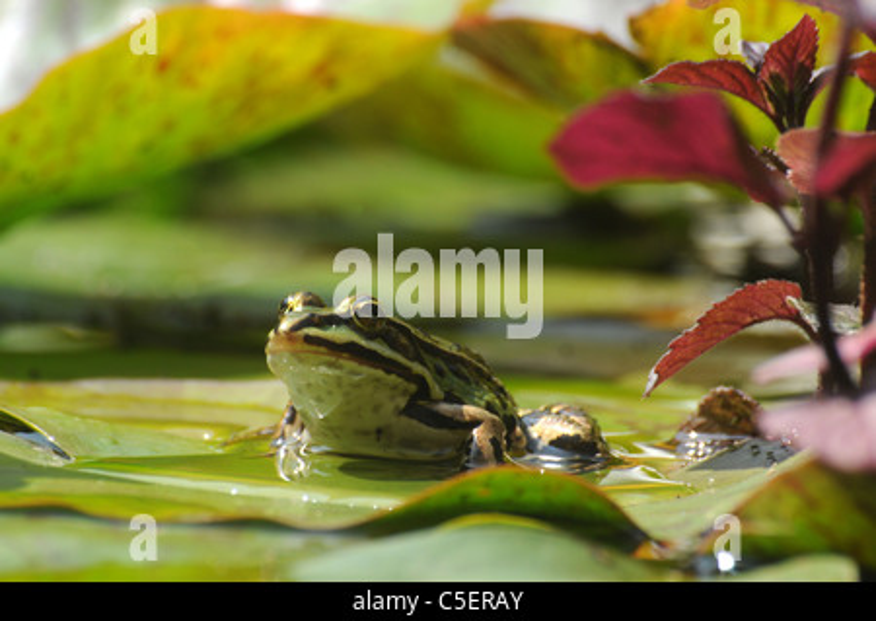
The camera is separated from the green frog at (x=401, y=394) by 30 centimetres.
